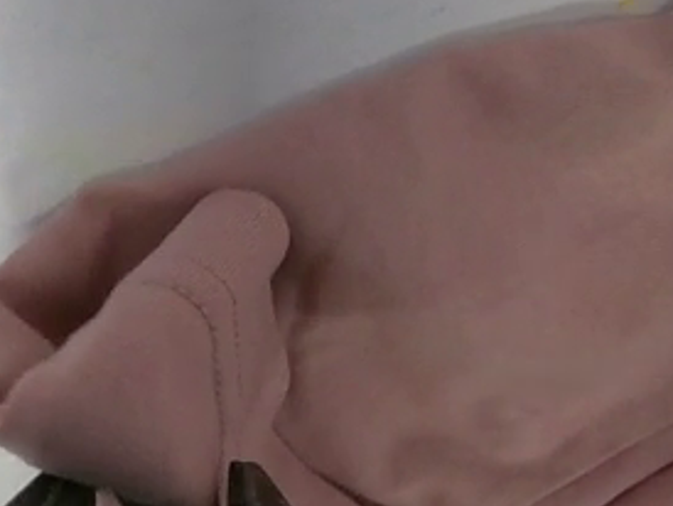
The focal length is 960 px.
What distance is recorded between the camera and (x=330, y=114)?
16.2 centimetres

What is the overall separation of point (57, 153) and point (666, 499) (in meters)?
0.142

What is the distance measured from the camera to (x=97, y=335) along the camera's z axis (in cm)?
13.4

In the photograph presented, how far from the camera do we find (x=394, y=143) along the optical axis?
0.166m

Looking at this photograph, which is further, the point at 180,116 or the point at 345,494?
the point at 345,494

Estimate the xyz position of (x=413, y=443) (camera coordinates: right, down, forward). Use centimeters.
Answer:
(1.5, 3.8, 19.1)

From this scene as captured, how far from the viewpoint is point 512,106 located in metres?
0.167

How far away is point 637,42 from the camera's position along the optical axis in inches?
6.56

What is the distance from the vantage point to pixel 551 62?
0.165 m

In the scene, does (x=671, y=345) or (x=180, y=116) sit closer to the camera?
(x=180, y=116)

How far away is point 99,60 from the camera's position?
0.149 m

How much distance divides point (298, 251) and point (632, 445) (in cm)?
8.4

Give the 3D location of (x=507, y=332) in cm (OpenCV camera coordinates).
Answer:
(3.1, 1.5, 18.5)

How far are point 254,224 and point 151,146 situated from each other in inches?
0.84

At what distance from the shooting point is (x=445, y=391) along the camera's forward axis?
18.8 cm

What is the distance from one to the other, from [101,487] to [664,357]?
0.113m

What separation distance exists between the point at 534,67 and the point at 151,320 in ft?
0.246

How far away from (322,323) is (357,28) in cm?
5.2

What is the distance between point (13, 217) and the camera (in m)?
0.158

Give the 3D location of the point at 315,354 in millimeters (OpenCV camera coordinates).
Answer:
(-4, 19, 180)
